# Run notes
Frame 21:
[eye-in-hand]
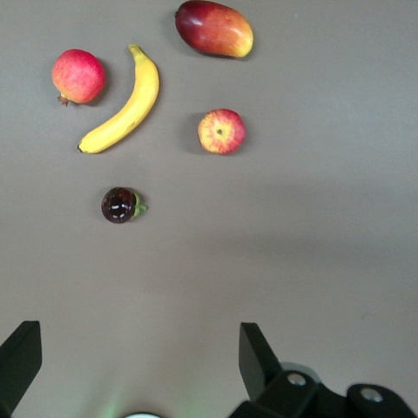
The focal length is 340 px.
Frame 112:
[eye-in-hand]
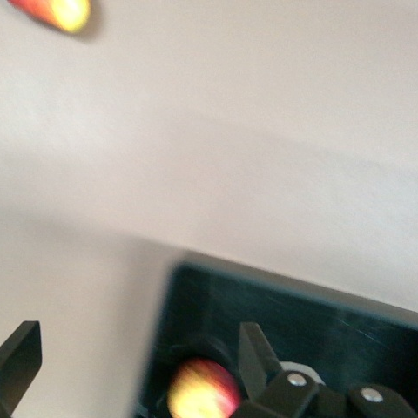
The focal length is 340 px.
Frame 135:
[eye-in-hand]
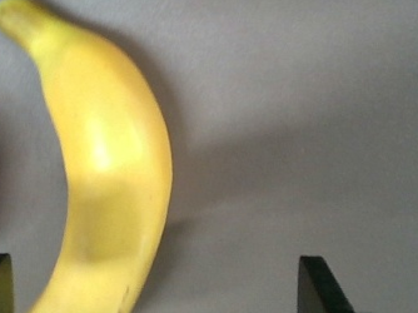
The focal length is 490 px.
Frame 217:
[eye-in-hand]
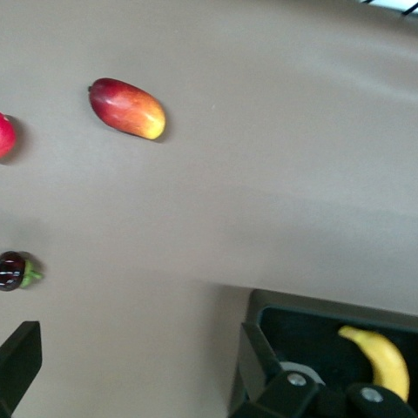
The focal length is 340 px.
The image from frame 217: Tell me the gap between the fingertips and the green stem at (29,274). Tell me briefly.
0.417 m in a straight line.
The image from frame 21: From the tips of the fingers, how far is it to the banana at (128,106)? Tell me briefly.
Around 0.438 m, I'd say.
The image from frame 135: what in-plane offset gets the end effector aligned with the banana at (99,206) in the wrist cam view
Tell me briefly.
0.020 m left and 0.023 m up, then it's aligned.
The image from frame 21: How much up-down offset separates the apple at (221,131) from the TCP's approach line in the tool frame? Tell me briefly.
A correction of 0.152 m up.
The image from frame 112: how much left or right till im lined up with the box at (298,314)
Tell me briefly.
Roughly 0.167 m right.
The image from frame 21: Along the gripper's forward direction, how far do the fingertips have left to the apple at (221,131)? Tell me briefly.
0.354 m ahead.
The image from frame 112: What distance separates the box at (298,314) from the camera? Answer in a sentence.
It's 0.385 m away.
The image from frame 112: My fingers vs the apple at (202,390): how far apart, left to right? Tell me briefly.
Should be 0.052 m right.
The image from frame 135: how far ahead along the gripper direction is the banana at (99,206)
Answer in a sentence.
The banana at (99,206) is 0.010 m ahead.
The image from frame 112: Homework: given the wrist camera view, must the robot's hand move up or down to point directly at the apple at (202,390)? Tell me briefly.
Down.
